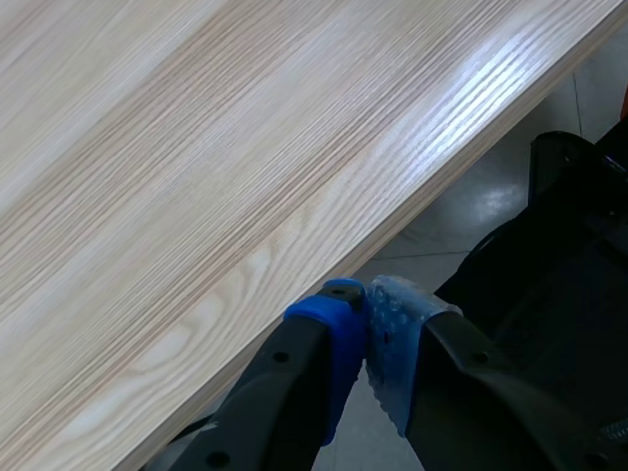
Prompt: Could you figure out which of pixel (222, 238) and pixel (391, 388) is farther away? Answer in a sentence.
Response: That's pixel (222, 238).

Prompt: Which is closer: pixel (335, 12), pixel (444, 170)? Tell me briefly.
Response: Should be pixel (444, 170).

Prompt: Let me know whether pixel (371, 30) is farther from the camera than 5 inches.
Response: Yes.

Prompt: Depth to pixel (548, 347), please. Report lengths in inches. A rough figure will do. Tell me briefly.
Response: Estimated at 15 inches.

Prompt: What distance separates pixel (431, 46) from the camera? Report lengths in inches. A rough figure will do. Answer in a sentence.
Response: I'd estimate 10 inches.

Prompt: Pixel (391, 388) and pixel (222, 238): distance? Report lengths in inches. A rough figure will do. Tell me briefly.
Response: Just about 6 inches.

